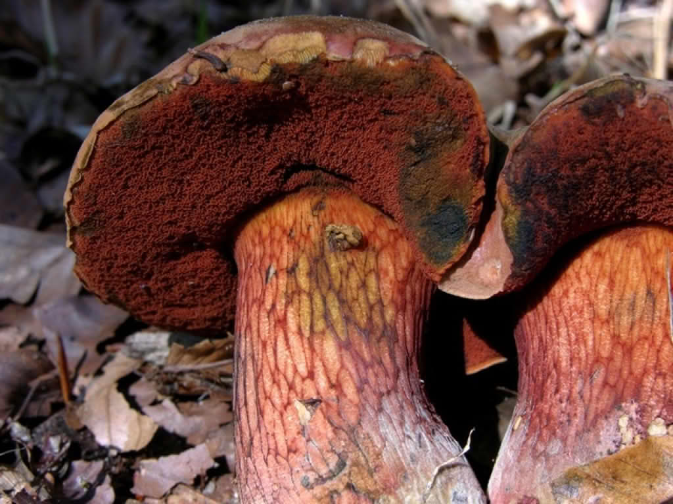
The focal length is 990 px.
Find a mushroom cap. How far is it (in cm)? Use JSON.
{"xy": [267, 154], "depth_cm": 26.1}
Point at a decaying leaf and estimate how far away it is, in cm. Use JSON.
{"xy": [115, 410], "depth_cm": 30.8}
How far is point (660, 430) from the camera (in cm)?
24.9
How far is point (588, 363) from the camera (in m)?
0.259
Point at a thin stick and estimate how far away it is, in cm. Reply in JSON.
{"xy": [63, 370], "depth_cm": 32.3}
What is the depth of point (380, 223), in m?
0.273
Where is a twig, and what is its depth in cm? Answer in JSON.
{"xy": [196, 366], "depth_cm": 31.9}
